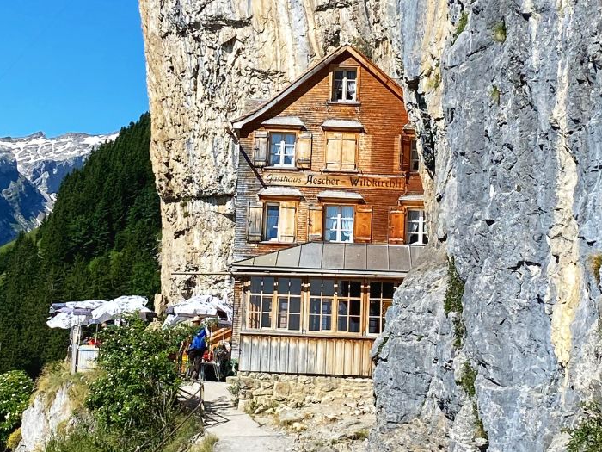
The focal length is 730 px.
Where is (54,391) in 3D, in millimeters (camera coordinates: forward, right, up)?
(22132, -7513, -5035)

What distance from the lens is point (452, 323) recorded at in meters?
15.6

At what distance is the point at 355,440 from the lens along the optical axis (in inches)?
693

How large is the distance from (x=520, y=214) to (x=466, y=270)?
2553 mm

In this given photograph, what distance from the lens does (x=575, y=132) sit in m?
11.3

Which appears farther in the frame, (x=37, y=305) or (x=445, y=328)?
(x=37, y=305)

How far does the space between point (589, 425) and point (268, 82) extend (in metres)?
27.6

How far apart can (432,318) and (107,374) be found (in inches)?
329

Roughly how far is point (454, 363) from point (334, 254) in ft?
26.1

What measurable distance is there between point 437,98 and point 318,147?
20.3 feet

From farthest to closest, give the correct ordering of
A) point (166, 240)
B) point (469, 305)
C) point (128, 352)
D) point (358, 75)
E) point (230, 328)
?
point (166, 240), point (230, 328), point (358, 75), point (128, 352), point (469, 305)

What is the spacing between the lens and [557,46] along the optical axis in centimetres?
1206

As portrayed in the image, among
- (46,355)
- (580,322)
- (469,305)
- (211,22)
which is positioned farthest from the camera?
(46,355)

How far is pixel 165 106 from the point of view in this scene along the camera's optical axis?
138 feet

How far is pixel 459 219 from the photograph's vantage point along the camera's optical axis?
617 inches

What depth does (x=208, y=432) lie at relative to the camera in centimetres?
1812

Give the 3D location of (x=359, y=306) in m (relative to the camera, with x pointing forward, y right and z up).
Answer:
(21.77, 1.74, -2.42)

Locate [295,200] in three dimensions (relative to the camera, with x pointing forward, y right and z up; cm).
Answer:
(2428, -19, 86)

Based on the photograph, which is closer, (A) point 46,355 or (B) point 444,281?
(B) point 444,281

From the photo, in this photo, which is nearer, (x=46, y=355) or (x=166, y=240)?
(x=166, y=240)

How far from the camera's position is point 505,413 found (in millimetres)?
12465

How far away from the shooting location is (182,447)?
17.4 metres

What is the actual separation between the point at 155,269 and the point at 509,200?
5769 cm
